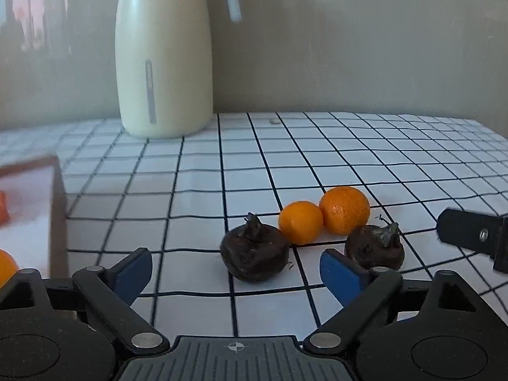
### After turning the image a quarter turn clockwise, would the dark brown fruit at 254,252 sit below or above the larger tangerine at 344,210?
above

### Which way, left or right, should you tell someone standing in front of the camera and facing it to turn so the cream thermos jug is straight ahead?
right

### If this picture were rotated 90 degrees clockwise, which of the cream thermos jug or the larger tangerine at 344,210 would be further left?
the larger tangerine

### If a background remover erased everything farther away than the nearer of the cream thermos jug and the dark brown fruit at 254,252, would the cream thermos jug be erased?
yes

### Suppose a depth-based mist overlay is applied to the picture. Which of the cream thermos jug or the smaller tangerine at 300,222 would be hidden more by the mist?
the cream thermos jug

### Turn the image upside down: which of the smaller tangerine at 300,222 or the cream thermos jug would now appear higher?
the smaller tangerine

